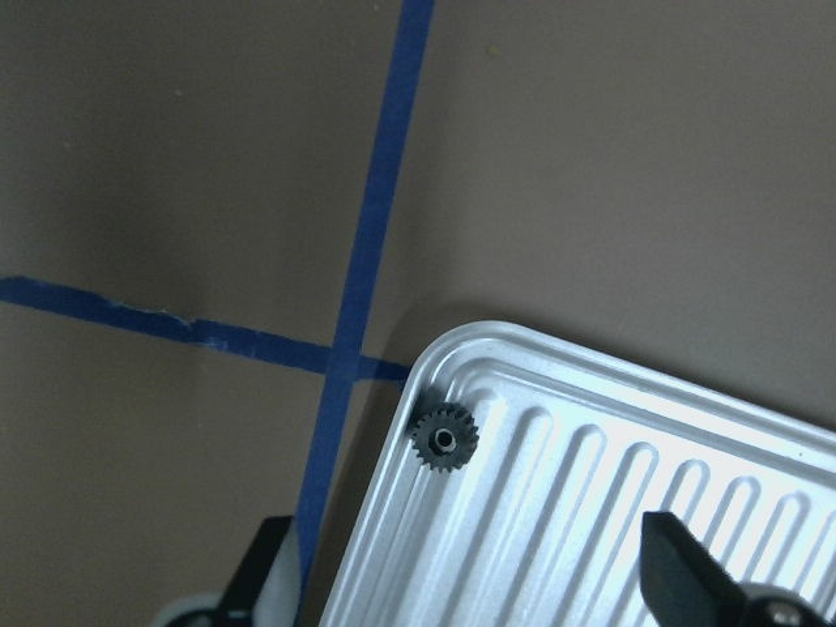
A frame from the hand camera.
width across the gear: 2.1 cm
